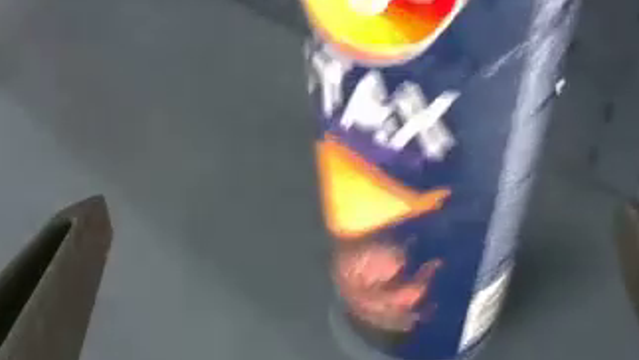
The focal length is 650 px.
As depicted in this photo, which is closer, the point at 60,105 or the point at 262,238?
the point at 262,238

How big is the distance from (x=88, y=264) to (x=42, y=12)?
1.258ft

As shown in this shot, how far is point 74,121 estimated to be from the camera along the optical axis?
0.36 m

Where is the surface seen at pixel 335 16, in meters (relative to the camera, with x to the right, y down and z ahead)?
(0.004, -0.036, 0.151)

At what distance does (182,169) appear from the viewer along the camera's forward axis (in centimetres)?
33.0

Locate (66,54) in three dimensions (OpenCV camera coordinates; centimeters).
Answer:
(-15.4, -7.6, 40.8)

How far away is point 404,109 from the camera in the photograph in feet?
0.51

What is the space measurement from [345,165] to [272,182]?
0.14 m

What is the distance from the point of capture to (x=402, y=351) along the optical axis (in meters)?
0.23

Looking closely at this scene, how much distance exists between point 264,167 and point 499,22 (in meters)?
0.20

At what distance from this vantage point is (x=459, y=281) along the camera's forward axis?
197mm

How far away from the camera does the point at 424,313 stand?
210mm

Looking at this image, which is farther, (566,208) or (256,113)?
(256,113)

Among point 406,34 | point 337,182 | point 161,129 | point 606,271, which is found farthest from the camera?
point 161,129

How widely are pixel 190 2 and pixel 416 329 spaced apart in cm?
30.2

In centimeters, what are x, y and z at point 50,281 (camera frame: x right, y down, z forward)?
(-4.0, 1.5, 9.6)

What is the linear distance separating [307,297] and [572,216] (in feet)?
0.40

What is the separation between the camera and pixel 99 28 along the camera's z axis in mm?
427

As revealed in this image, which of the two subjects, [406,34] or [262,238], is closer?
[406,34]

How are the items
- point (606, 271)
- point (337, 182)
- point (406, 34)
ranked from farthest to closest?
point (606, 271), point (337, 182), point (406, 34)

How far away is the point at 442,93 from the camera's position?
5.80 inches

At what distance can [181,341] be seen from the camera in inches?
10.22

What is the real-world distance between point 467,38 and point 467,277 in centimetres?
8.5
